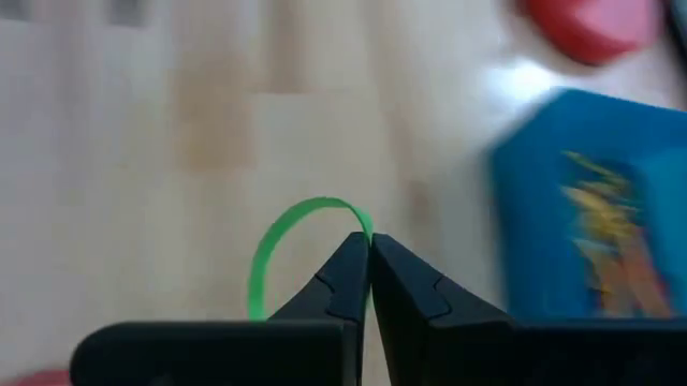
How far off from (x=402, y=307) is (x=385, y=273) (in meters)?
0.01

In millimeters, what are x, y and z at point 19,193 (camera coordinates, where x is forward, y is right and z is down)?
(170, -157, 1)

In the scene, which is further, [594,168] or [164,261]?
[594,168]

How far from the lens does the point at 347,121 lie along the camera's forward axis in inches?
9.24

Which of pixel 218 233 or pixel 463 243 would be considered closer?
pixel 218 233

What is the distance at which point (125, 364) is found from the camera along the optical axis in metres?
0.04

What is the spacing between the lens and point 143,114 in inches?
7.76

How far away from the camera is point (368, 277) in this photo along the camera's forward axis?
3.21 inches

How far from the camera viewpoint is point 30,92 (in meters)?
0.18

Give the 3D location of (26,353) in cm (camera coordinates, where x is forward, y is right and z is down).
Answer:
(15.4, -14.0, 7.2)

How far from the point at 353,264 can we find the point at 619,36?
0.37 m

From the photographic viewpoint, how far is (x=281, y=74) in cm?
23.0

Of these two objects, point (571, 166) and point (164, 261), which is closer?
point (164, 261)

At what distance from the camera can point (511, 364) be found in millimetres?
37

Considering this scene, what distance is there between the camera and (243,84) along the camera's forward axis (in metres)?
0.22

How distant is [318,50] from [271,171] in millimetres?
95

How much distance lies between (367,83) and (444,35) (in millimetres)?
89

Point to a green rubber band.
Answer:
[290,249]
